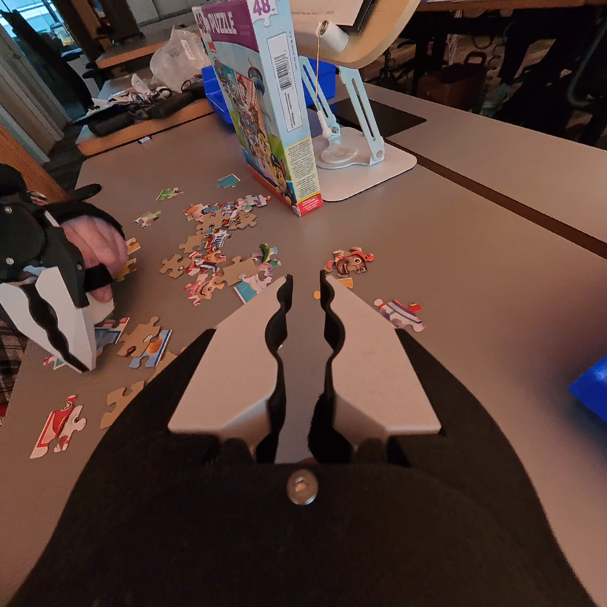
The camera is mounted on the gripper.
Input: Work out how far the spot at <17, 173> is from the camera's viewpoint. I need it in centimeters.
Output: 24.0 centimeters
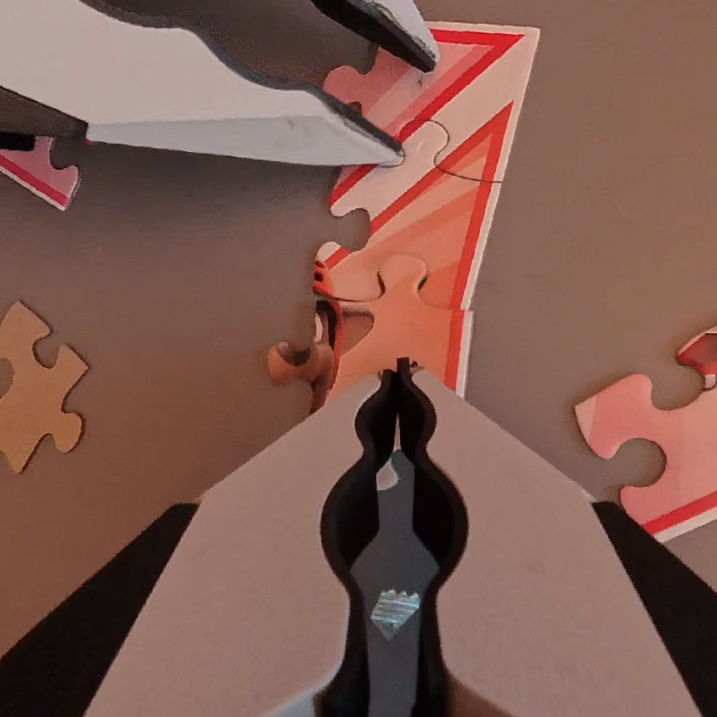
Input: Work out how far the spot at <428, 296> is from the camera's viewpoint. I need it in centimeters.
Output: 15.9 centimeters
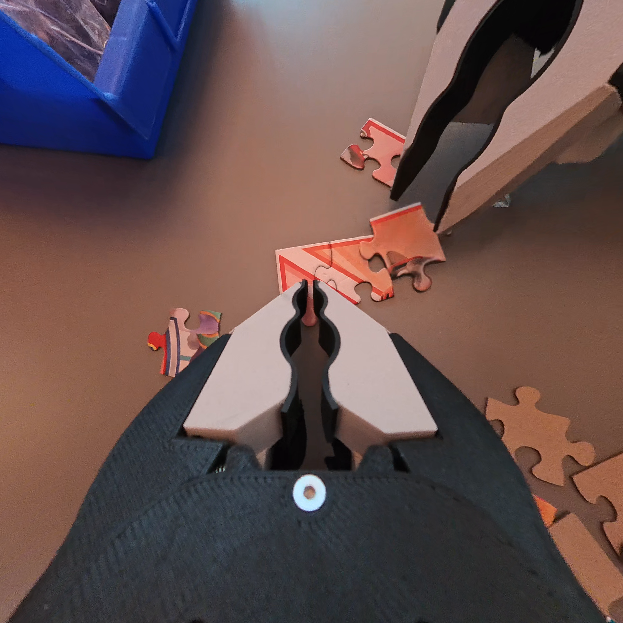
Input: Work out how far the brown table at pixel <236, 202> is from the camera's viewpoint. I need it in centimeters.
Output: 16.9 centimeters
